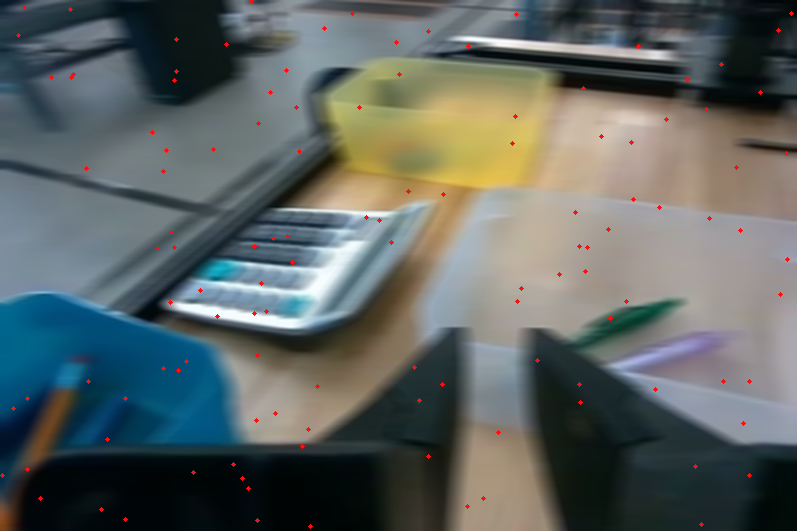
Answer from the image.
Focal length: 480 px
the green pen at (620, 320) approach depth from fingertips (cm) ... 15.2
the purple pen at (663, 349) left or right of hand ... right
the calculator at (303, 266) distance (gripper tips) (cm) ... 22.5
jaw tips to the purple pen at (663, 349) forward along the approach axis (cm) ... 13.3
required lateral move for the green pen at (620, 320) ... right
